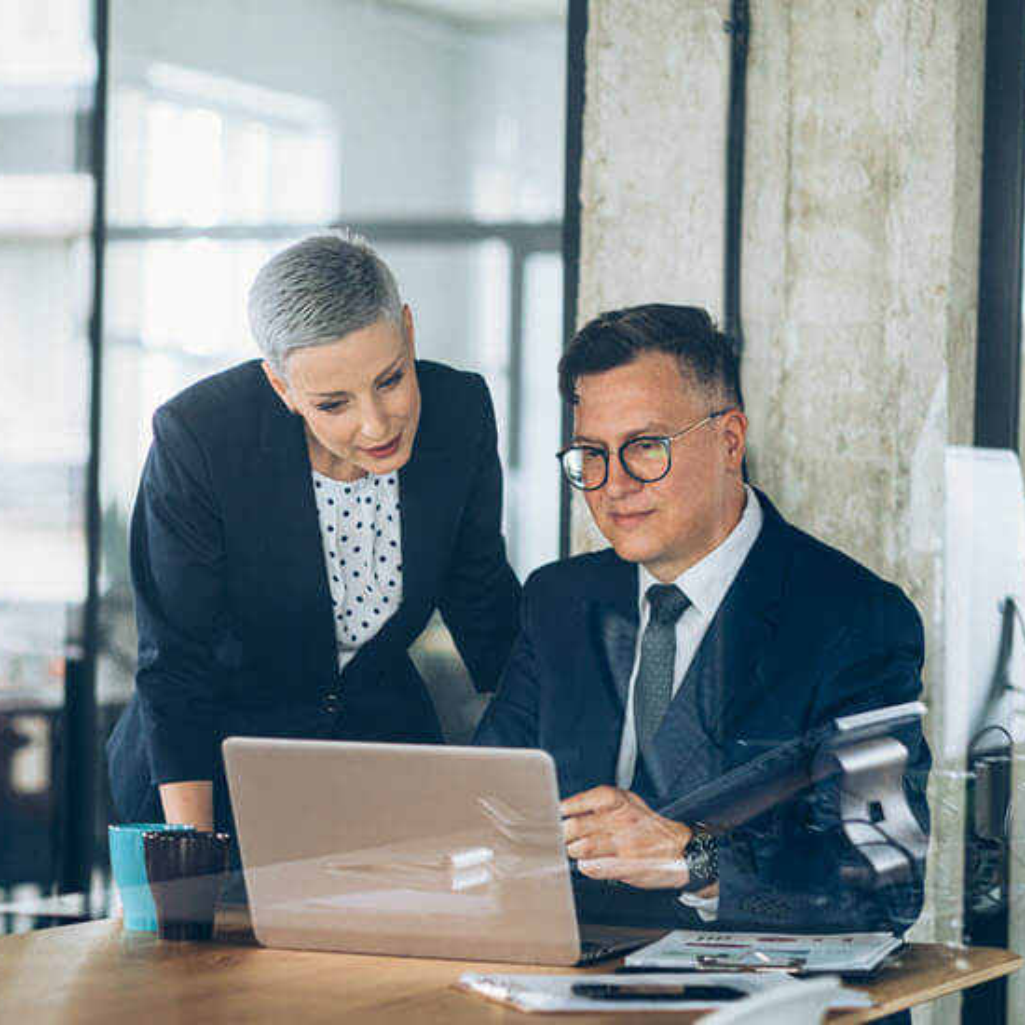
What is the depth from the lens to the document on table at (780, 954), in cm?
297.9
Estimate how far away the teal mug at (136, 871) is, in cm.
317.0
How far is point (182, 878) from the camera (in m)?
3.127
